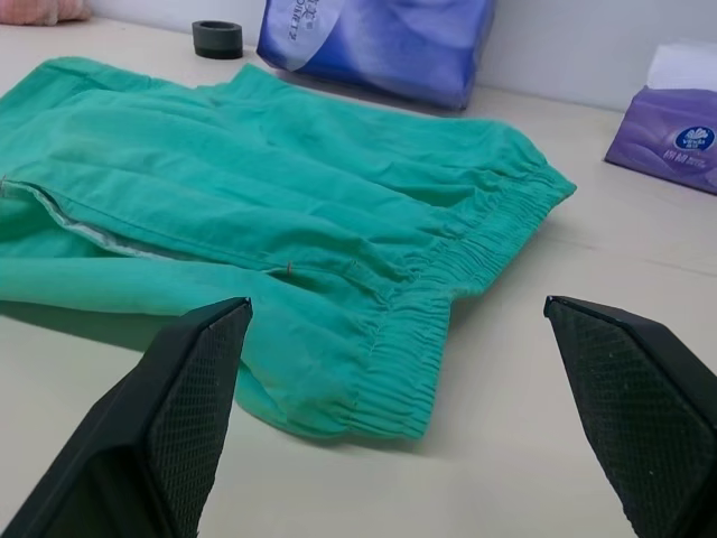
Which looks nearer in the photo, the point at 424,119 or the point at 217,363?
the point at 217,363

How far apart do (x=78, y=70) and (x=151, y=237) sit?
0.777ft

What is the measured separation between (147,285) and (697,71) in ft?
1.625

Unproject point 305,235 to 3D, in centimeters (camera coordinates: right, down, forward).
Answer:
(-2.3, -1.5, 20.6)

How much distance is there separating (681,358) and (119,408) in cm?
8.3

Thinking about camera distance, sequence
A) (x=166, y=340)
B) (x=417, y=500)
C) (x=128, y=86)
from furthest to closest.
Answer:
(x=128, y=86)
(x=417, y=500)
(x=166, y=340)

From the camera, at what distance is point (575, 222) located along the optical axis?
0.969 feet

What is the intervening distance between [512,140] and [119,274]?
256 mm

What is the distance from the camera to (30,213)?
0.676ft

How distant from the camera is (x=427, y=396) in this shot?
14.9 cm

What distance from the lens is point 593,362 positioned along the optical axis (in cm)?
8.4

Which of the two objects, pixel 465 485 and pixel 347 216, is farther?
pixel 347 216

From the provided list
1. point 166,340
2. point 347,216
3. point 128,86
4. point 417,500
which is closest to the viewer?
point 166,340

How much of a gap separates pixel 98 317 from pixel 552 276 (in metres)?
0.222

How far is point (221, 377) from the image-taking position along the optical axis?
0.082 metres

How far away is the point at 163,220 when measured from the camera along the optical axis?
0.201 meters

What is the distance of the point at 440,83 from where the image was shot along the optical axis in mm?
440

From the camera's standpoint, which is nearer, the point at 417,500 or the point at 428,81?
the point at 417,500

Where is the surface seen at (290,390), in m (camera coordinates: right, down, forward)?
(-0.021, 0.040, 0.145)

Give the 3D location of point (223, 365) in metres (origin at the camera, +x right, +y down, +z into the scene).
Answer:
(-0.025, 0.019, 0.084)

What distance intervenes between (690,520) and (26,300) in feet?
0.715

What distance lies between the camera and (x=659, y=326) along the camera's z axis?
74 mm

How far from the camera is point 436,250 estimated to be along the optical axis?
233 millimetres
